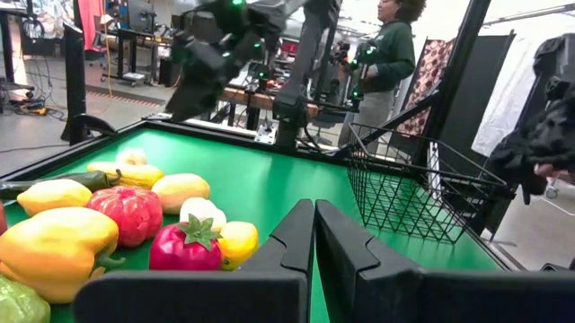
Does the gripper lie to the left of the green vegetable seen at column 24, row 309? Write 1 for yes and 0 for no. 0
Considering only horizontal position, should the green pepper seen at column 94, row 179 be moved right or left to be centred in the frame? Right
Out of reach or not: with a 500 mm straight-line reach from the fingertips, is the red tomato seen at column 128, row 203 out of reach? Write 1 for yes and 0 for no. 0
How does the red tomato seen at column 128, row 203 compare with the green vegetable seen at column 24, row 309 in distance from the camera? Answer closer or farther. Farther
Gripper should back off from the green vegetable seen at column 24, row 309. Down or up in the image? Up
Which way in the image, up or down, should the robot move the green pepper seen at column 94, row 179 to put it at the green vegetable seen at column 24, row 309? Down
depth relative to the camera, the green vegetable seen at column 24, row 309 vs the green pepper seen at column 94, row 179: farther or closer? Closer
